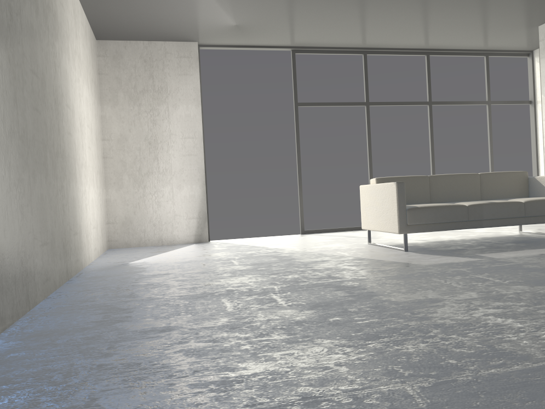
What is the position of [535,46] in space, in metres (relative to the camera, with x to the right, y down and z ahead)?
(3.81, -2.28, 7.00)

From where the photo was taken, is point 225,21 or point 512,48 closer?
point 225,21

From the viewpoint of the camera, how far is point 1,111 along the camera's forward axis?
7.30 feet

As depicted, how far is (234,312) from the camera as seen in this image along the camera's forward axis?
221 cm

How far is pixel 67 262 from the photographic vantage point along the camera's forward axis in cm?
347

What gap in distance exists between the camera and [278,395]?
4.12ft

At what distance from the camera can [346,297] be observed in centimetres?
239

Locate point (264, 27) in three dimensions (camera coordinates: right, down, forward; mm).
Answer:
(-89, -2062, 5655)

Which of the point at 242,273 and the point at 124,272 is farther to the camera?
the point at 124,272

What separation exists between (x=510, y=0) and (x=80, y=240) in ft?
16.3

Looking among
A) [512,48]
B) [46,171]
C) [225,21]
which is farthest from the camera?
[512,48]

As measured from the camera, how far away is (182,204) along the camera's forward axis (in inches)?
237

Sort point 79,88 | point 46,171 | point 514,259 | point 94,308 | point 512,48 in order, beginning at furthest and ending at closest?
point 512,48 > point 79,88 > point 514,259 > point 46,171 > point 94,308

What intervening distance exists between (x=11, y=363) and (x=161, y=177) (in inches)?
175

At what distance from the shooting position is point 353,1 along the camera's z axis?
5.04m

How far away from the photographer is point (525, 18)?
229 inches

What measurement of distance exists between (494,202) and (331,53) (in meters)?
3.30

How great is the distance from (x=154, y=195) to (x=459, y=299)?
441cm

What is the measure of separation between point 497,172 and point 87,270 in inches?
158

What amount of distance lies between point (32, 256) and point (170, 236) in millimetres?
3414

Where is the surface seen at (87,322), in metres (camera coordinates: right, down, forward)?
(-0.83, 0.53, 2.18)

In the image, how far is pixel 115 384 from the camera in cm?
140

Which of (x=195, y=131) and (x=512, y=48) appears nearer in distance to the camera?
(x=195, y=131)
